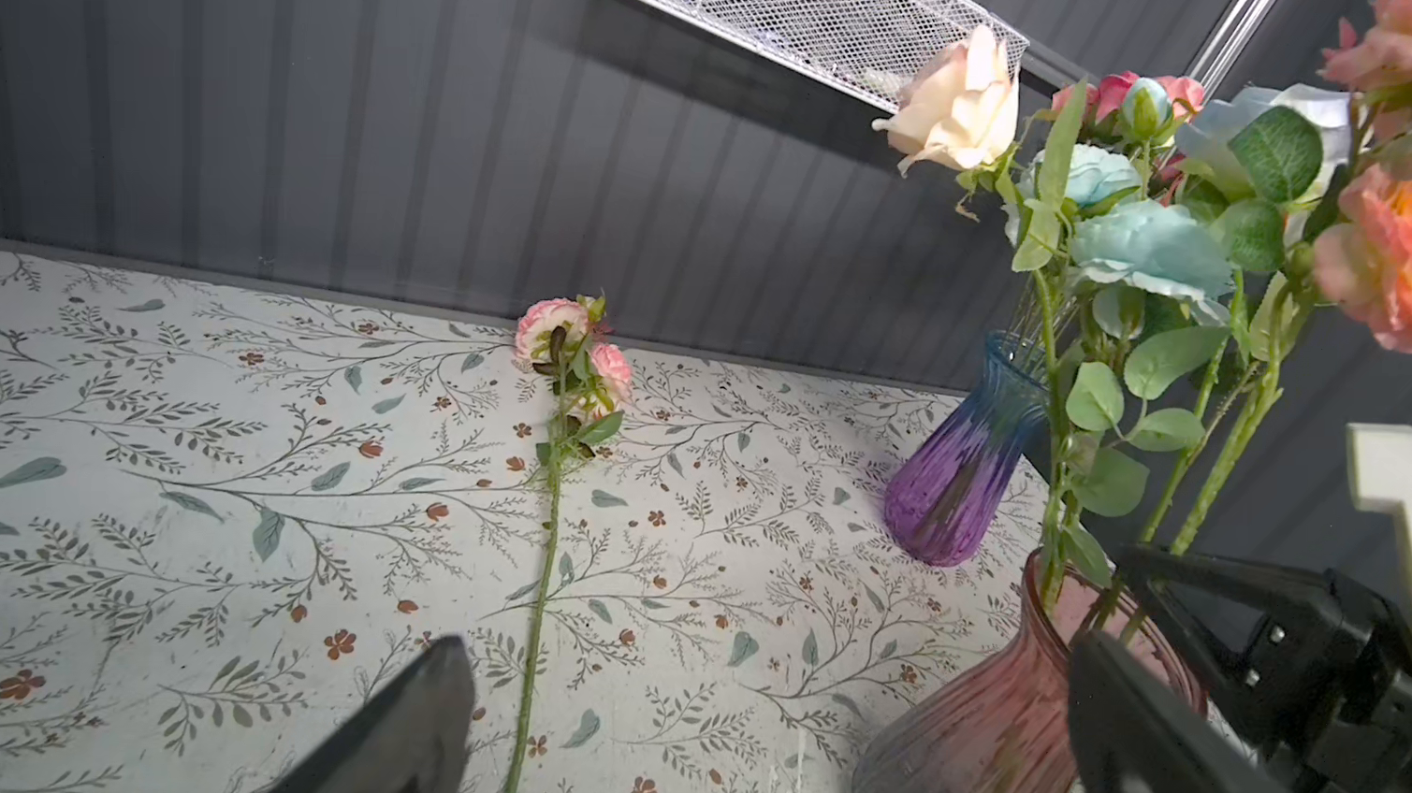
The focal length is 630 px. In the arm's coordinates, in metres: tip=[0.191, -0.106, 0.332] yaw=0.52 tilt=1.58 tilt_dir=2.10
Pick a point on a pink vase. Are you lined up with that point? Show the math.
Pink vase: at (965, 773)
Spot straight below the gripper: below the image
Error right in the image ≈ 0.210 m
Error up in the image ≈ 0.143 m
Image right, in the arm's axes = (cos(yaw), sin(yaw)) = (cos(0.52), sin(0.52)) = (0.868, 0.497)
Image up, in the arm's axes = (-sin(yaw), cos(yaw)) = (-0.497, 0.868)
Move = error right × image right + error up × image up = 0.210 × (0.868, 0.497) + 0.143 × (-0.497, 0.868) = (0.111, 0.228) m
Target = tip + move = (0.191, -0.106) + (0.111, 0.228) = (0.302, 0.122) m
Length of the move = √(0.111² + 0.228²) = 0.254 m
Lined up (within 0.02 m)? 0.254 ≥ 0.02, so no
